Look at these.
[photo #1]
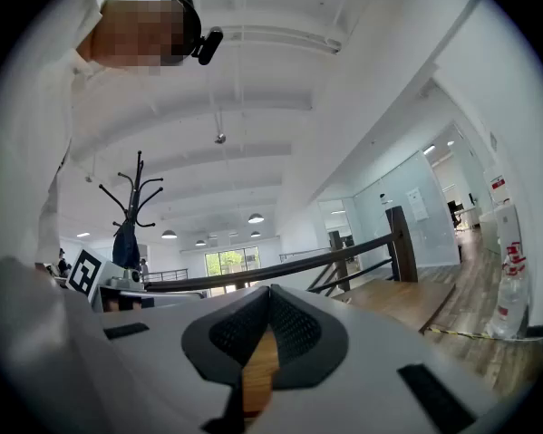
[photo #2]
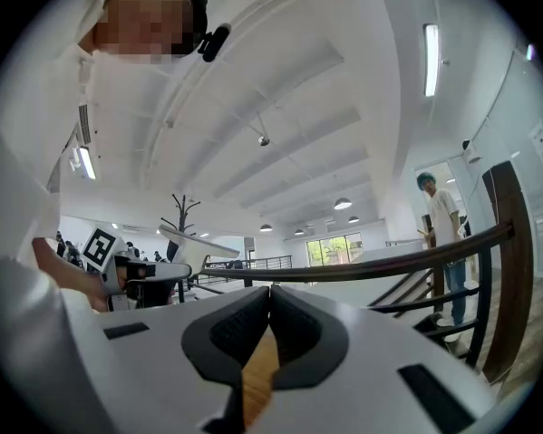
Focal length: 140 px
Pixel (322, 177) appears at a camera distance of 419 cm.
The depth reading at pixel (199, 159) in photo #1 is 310 cm.
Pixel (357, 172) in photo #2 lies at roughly 407 cm from the camera.
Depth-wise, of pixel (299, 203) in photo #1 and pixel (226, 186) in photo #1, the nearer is pixel (299, 203) in photo #1.
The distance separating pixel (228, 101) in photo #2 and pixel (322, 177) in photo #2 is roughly 337 cm.
